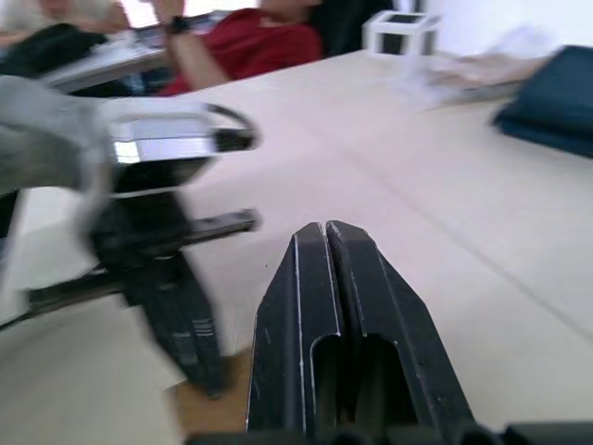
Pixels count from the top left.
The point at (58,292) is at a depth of 17.6 cm.
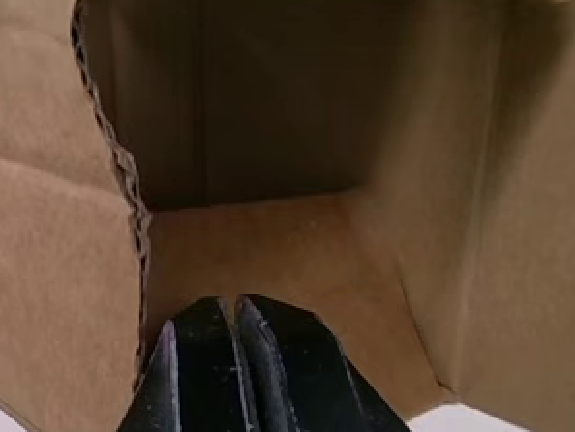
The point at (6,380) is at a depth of 10.5 cm.
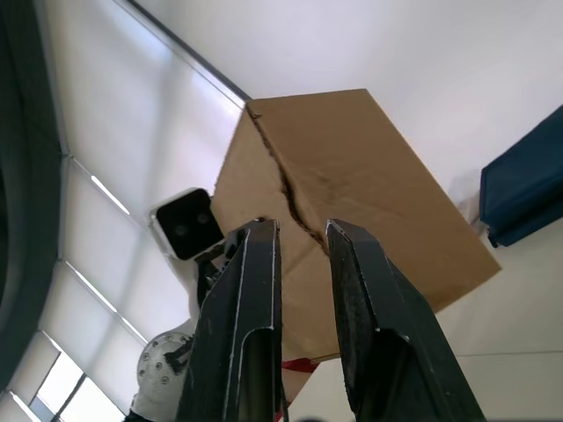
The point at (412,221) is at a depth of 13.0 cm.
